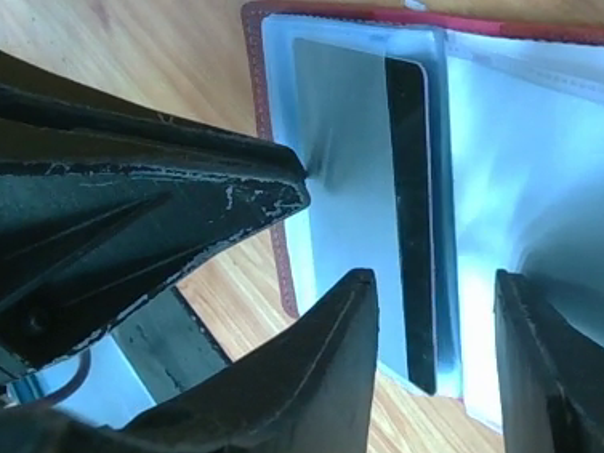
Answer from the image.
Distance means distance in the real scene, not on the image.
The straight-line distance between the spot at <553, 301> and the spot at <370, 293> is 0.039 m.
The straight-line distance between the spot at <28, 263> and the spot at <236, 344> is 0.156 m.
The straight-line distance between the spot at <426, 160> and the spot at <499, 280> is 0.035 m.
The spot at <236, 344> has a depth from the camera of 0.317 m.
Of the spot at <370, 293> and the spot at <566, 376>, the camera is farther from the spot at <370, 293>.
